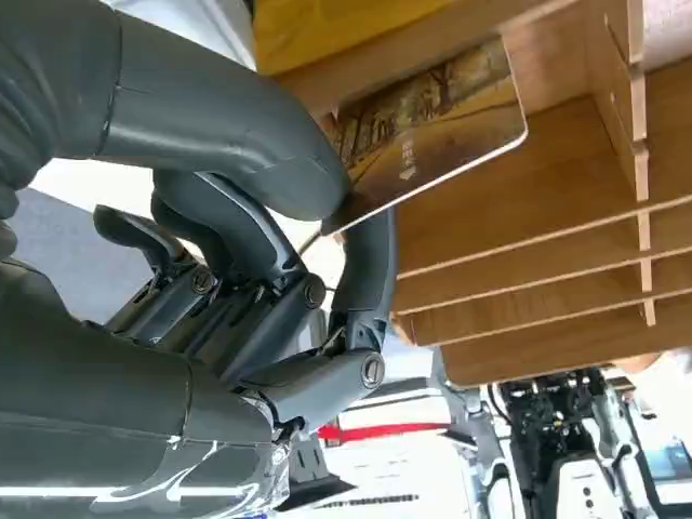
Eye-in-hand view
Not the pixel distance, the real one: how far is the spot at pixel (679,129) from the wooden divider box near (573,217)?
About 4.5 centimeters

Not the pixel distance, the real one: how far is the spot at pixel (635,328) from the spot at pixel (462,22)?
About 16.1 centimeters

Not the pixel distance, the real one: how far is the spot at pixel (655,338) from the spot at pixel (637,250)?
About 5.8 centimeters

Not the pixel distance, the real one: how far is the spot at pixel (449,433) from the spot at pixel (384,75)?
About 338.3 centimeters

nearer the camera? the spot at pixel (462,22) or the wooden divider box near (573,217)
The spot at pixel (462,22)

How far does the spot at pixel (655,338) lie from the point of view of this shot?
About 20.5 centimeters

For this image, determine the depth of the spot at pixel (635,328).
About 21.0 centimeters

